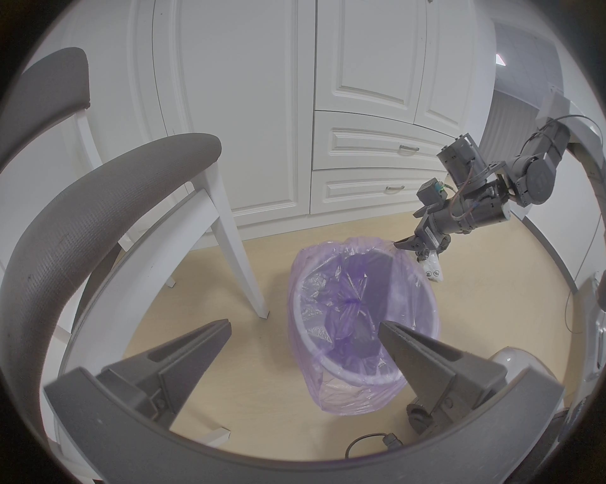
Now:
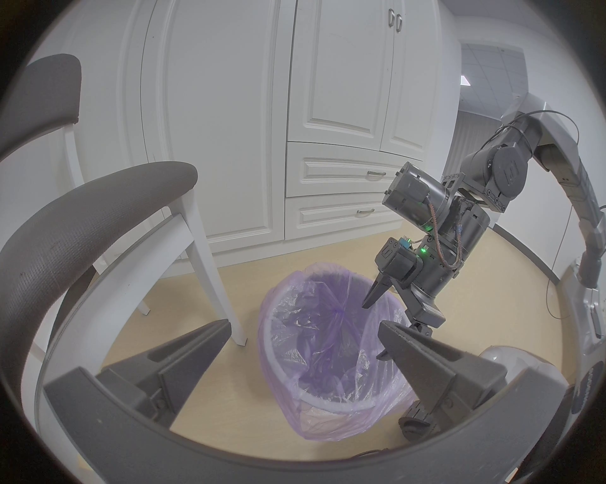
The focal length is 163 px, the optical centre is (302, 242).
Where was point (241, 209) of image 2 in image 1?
[266, 182]
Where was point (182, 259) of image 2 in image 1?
[208, 232]
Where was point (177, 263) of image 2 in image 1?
[204, 237]
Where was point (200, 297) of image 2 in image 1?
[225, 270]
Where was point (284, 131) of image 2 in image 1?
[311, 100]
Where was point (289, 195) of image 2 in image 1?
[316, 167]
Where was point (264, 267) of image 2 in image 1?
[289, 241]
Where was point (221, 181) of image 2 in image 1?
[245, 153]
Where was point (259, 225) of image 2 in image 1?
[284, 199]
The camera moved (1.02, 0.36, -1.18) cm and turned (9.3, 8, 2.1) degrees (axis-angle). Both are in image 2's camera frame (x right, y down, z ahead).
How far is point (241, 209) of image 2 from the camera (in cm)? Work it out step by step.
Same point in image 1: (266, 182)
Lens distortion: small
With the camera's turn undone = (266, 182) rotated by (-9.3, -8, -2.1) degrees = (242, 211)
Parallax in y = 211 - 209 = 2 px, too small to triangulate
Estimated depth ≈ 51.2 cm
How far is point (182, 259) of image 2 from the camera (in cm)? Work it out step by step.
Same point in image 1: (208, 232)
Lens distortion: too large to triangulate
Estimated depth ≈ 51.8 cm
